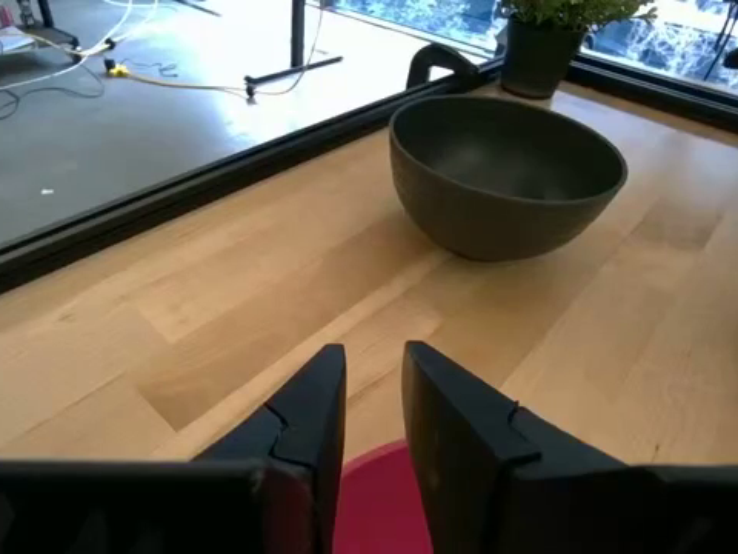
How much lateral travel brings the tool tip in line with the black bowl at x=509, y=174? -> right 13.1 centimeters
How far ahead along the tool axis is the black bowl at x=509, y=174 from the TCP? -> 29.8 centimeters
